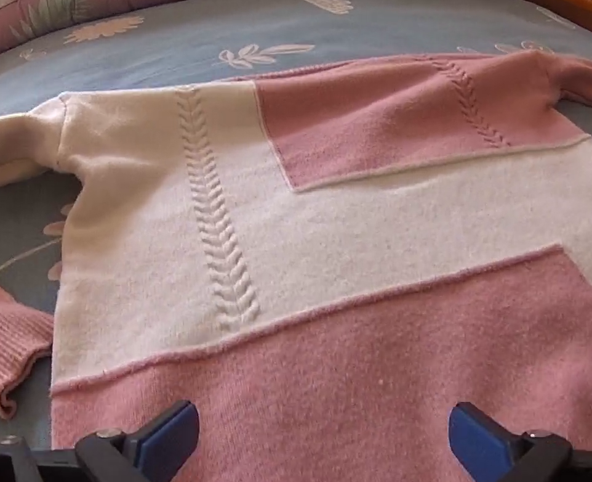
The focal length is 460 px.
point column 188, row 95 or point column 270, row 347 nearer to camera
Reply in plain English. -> Point column 270, row 347 is in front.
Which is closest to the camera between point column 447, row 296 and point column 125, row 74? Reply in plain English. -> Pretty sure it's point column 447, row 296.
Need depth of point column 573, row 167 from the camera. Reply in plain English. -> It's roughly 320 mm from the lens.
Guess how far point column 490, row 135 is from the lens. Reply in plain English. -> About 345 mm from the camera.
